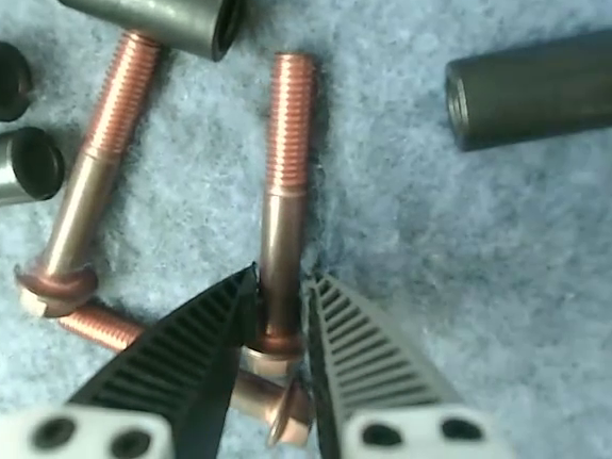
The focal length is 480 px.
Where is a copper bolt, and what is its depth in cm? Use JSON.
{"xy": [59, 283], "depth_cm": 11.9}
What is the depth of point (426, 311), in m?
0.12
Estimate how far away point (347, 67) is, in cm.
10.0
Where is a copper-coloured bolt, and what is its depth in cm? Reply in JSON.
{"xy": [277, 351], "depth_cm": 11.2}
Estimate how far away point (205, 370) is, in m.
0.09
